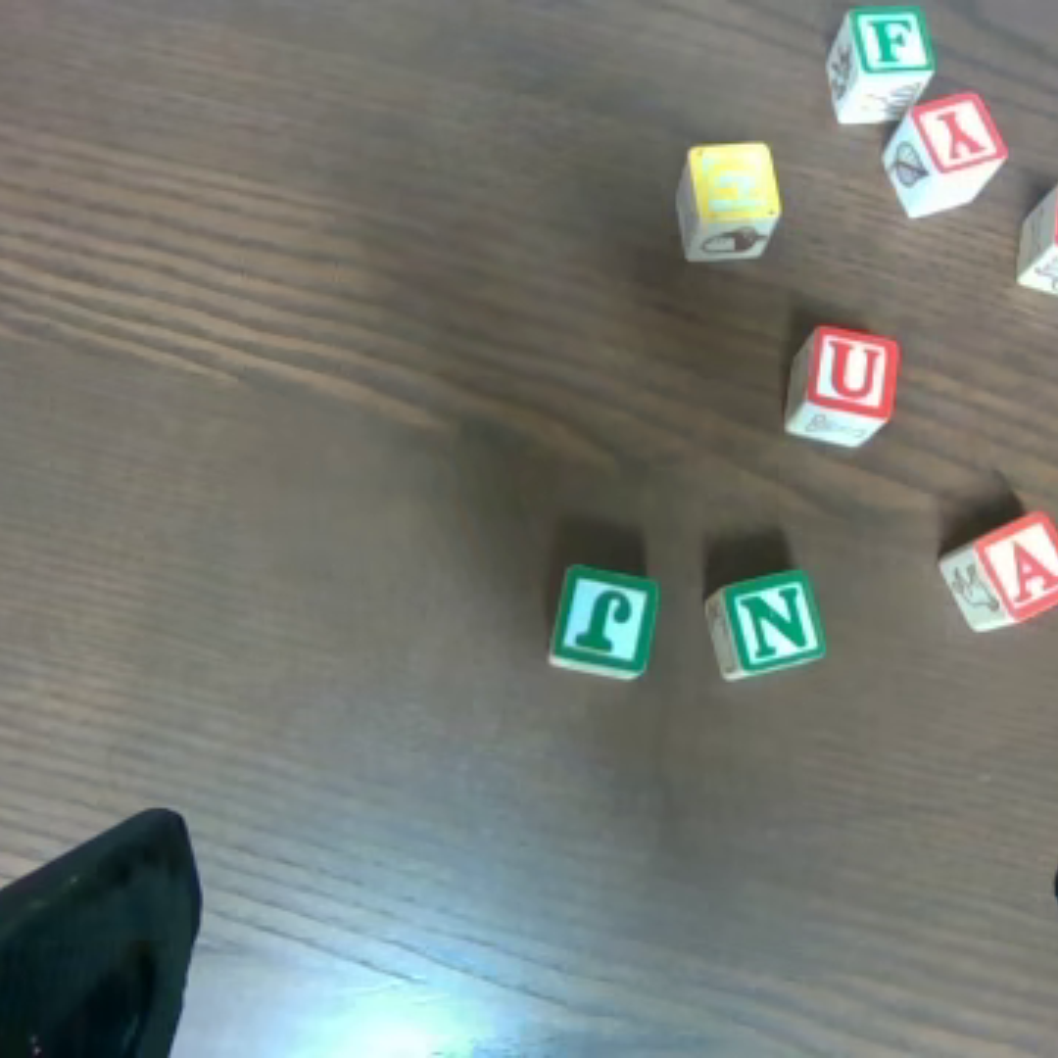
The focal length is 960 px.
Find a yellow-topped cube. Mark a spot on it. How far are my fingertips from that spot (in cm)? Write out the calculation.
Where the fingertips would meet: at (610, 869), depth ≈ 9.5 cm
Yellow-topped cube: at (727, 204), depth ≈ 34.2 cm
Ahead = object depth − fingertip depth = 34.2 − 9.5 = 24.7 cm
Right of the fingertips ≈ 3.9 cm
Down from the fingertips ≈ -15.1 cm
Distance = √(ahead² + right² + down²) = √(24.7² + 3.9² + (-15.1)²) = 29.2 cm
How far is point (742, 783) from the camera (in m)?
0.326
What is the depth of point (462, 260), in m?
0.359
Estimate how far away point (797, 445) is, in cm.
35.5
